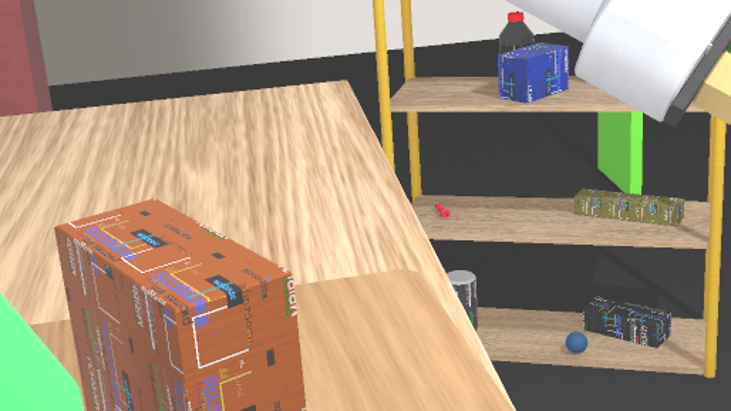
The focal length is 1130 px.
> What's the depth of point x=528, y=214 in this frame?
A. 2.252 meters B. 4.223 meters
A.
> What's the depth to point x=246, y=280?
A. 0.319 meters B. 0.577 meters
A.
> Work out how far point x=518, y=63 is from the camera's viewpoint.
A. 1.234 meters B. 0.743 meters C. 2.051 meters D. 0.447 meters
C.
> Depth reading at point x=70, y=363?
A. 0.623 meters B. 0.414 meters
A.
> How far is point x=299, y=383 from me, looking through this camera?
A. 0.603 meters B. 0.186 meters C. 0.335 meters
C.
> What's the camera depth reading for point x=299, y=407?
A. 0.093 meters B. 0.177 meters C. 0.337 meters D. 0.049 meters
C.
